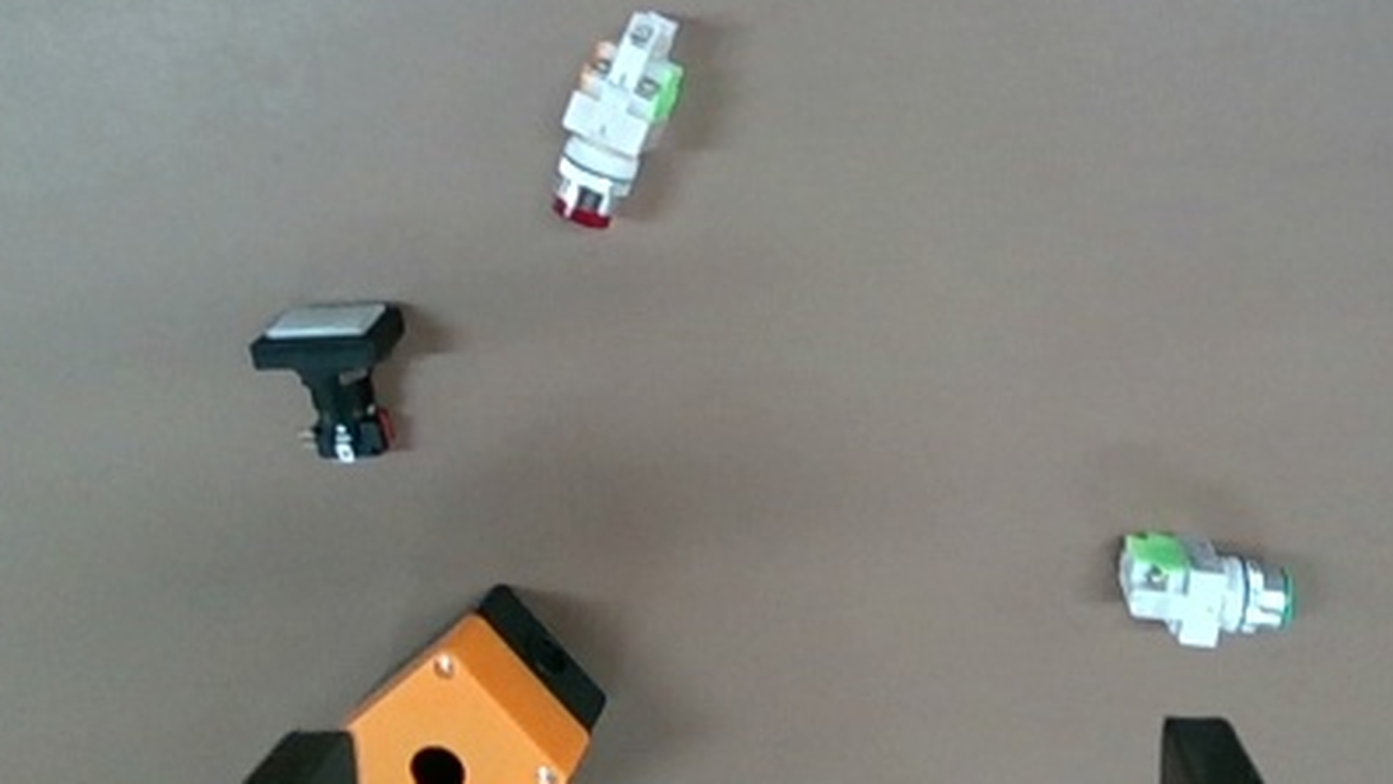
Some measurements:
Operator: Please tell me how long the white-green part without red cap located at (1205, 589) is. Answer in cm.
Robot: 6.9 centimeters
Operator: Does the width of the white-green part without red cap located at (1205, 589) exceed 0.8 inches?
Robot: yep
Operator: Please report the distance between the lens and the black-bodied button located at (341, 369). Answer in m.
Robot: 0.524 meters
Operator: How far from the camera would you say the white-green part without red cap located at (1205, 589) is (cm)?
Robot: 51.1 centimeters
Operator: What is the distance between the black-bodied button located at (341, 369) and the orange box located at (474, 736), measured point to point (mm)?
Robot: 150 millimeters
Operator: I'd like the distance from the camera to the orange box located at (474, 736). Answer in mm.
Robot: 515 millimeters
